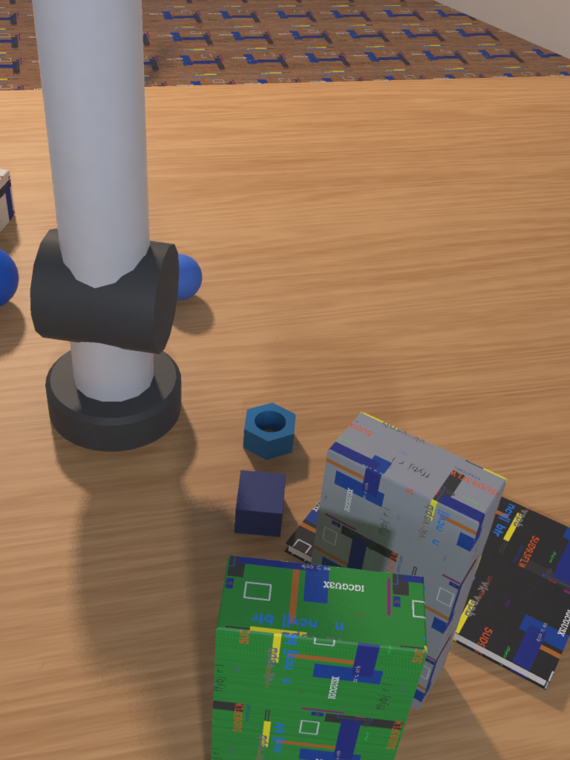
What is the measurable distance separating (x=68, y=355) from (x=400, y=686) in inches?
16.59

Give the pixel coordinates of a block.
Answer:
[260, 503]

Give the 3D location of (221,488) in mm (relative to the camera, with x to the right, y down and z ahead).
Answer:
(-47, 80, 661)

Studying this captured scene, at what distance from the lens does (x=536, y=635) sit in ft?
1.88

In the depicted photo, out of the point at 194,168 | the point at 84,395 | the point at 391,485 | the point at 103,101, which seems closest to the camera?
the point at 391,485

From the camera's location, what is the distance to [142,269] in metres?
0.61

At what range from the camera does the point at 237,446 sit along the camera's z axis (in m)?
0.70

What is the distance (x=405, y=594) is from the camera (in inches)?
15.36

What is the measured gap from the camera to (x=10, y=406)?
71.2cm

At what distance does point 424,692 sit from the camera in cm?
52.2

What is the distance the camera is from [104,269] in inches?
23.48

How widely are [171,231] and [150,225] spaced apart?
0.080 feet

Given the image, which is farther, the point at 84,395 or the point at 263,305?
the point at 263,305

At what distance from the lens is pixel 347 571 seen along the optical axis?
39.7 cm

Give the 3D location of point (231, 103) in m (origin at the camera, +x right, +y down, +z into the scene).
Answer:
(-0.071, -0.367, 1.186)

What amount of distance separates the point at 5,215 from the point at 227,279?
242mm

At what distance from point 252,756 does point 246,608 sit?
0.344 ft

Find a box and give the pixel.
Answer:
(407,522)

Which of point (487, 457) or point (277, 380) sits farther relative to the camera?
point (277, 380)
